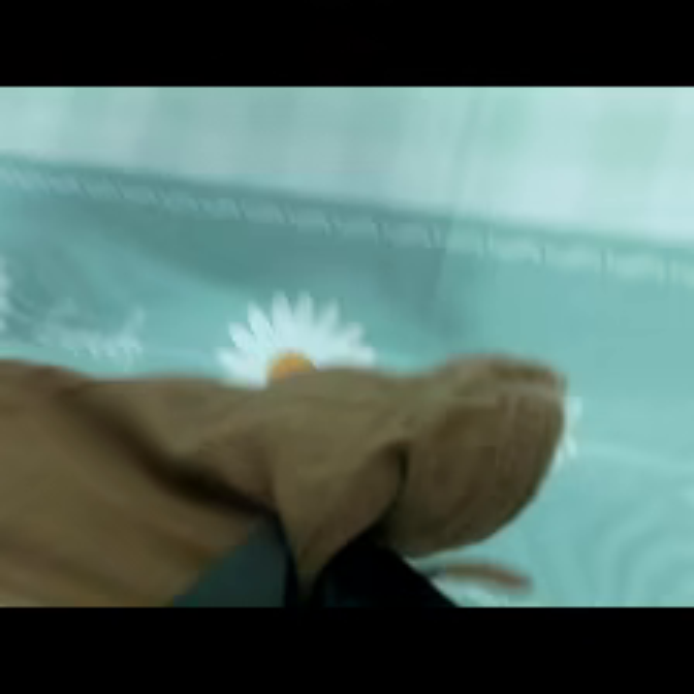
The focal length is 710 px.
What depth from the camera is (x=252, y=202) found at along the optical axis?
51.4cm

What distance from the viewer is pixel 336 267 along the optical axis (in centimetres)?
49.1

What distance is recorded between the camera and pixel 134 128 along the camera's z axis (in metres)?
0.55

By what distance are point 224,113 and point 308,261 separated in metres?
0.13

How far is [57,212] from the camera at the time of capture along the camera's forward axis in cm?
54.5

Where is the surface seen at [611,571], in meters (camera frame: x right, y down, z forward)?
(0.186, 0.111, 0.426)

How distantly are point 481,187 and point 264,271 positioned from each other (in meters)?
0.16

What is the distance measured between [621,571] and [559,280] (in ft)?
0.59

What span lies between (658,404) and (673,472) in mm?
40

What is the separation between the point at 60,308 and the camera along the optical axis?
544 mm

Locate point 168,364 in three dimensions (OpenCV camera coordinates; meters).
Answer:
(-0.097, -0.016, 0.522)

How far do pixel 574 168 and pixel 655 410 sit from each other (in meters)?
0.16

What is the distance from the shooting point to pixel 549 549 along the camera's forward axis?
0.44 m

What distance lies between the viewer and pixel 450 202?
468 mm

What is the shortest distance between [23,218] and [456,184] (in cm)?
32.8

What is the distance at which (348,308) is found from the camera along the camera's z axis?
0.49m

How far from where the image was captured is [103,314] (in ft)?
1.76

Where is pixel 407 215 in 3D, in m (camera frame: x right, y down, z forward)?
(0.071, -0.115, 0.477)
